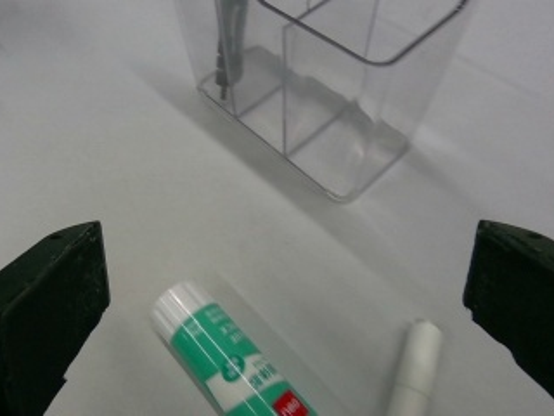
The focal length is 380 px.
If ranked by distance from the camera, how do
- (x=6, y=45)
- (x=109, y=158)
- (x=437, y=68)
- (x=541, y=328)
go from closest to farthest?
(x=541, y=328)
(x=437, y=68)
(x=109, y=158)
(x=6, y=45)

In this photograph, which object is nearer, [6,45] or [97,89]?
[97,89]

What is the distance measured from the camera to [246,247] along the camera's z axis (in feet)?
0.60

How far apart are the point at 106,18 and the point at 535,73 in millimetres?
299

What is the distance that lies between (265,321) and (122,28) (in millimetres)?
242

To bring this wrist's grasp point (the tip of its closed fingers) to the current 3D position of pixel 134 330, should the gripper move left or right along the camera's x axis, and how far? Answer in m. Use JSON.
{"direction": "left", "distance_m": 0.065}

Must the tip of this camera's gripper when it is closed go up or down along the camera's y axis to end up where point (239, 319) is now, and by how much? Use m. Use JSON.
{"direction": "down", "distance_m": 0.043}

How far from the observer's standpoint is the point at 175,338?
0.14 metres

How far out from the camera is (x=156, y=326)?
149mm

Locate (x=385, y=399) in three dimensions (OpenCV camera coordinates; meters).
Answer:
(0.042, 0.075, 0.151)

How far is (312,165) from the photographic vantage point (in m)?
0.19

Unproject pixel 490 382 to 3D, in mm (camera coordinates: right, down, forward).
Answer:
(84, 69, 154)

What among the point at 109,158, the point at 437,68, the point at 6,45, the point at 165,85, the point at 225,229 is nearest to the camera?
the point at 437,68

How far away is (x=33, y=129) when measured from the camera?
0.23 m

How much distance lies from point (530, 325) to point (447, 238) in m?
0.11

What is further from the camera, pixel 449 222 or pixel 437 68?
pixel 449 222

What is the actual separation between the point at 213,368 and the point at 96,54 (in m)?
0.23

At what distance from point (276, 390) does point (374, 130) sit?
103mm

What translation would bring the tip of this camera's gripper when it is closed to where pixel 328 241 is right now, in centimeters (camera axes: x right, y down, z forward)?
(2.4, 1.0, 7.2)

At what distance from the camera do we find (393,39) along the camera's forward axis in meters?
0.21

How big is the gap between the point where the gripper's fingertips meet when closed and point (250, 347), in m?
0.05

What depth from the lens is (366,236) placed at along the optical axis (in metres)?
0.19

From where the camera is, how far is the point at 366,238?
0.608 feet

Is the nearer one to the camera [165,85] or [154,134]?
[154,134]

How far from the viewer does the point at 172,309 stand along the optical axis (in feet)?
0.47

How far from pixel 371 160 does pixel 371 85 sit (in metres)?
0.05

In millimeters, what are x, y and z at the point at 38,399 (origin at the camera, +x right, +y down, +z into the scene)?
(-41, 33, 62)
